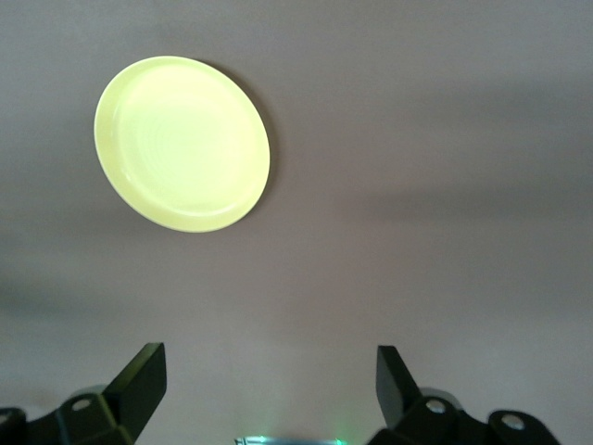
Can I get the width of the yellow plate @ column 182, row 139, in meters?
It's about 0.188 m across.
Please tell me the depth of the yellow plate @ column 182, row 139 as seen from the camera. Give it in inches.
Roughly 15.1 in.
